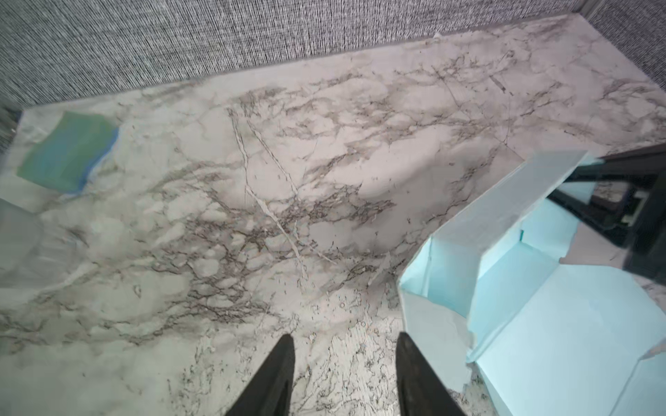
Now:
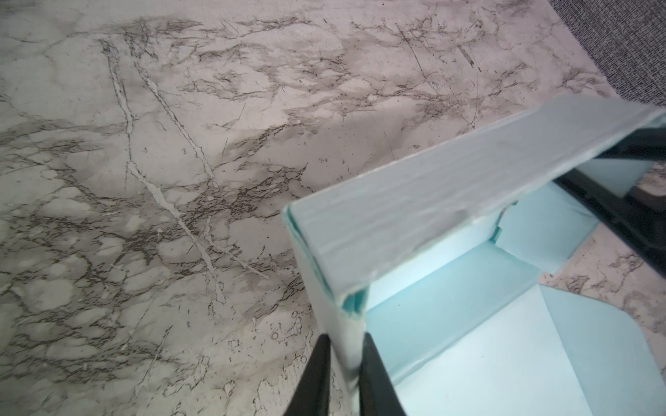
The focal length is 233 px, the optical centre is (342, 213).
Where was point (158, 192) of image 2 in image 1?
[263, 205]
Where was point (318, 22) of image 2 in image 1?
[368, 74]
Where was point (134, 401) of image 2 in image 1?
[255, 338]
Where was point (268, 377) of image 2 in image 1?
[338, 333]
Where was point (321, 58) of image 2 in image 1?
[370, 102]
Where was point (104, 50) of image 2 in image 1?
[229, 114]
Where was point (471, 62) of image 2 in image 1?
[503, 89]
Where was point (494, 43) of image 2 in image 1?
[526, 68]
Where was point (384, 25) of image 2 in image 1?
[422, 69]
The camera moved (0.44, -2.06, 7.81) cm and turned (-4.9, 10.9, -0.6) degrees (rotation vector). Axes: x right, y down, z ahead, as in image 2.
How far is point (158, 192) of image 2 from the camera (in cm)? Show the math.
Match in image 1: (263, 205)
Lens distortion: small
Corrected for the turn = (263, 205) rotated by (4.9, -10.9, 0.6) degrees = (209, 182)
Parallax in x = 209 - 158 = 51 px
Pixels from centre = 209 - 342 = -133 px
Depth = (focal length · move right - pixels from centre · move ahead) / parallax = (233 · 0.44 - (-133) · 7.81) / 51 = (102.52 - (-1038.73)) / 51 = 1141.25 / 51 = 22.4 cm
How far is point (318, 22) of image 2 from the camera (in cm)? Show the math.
Match in image 1: (368, 74)
Lens distortion: small, but non-square pixels can throw off triangulation
Depth by eye ≈ 33.3 cm
